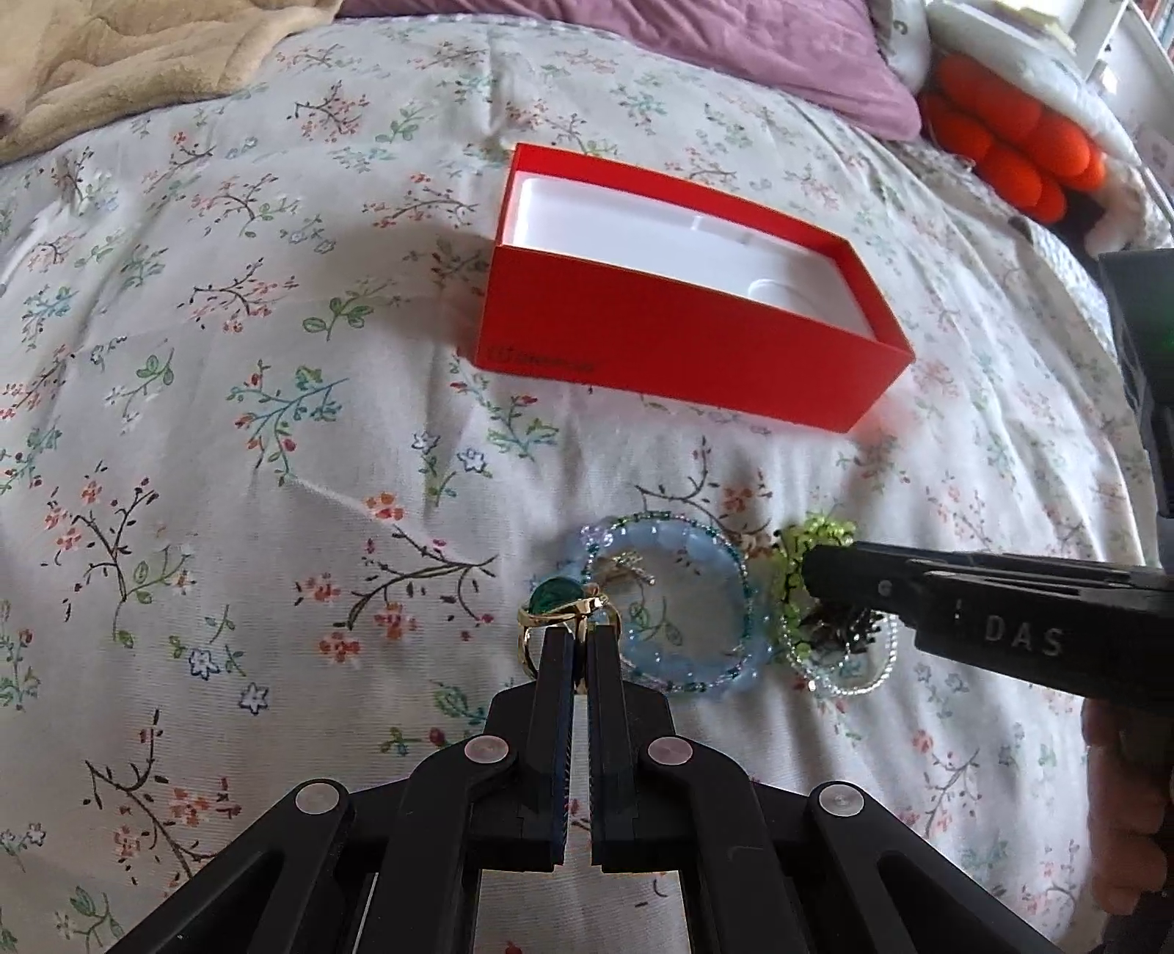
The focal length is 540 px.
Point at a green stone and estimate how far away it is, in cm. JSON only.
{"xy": [556, 591], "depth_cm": 13.2}
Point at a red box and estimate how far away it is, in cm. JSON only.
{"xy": [577, 306], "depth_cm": 18.1}
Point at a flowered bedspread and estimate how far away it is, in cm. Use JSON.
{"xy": [279, 525], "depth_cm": 14.7}
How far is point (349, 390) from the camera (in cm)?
17.7
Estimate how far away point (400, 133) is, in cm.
28.8
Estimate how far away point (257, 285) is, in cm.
19.3
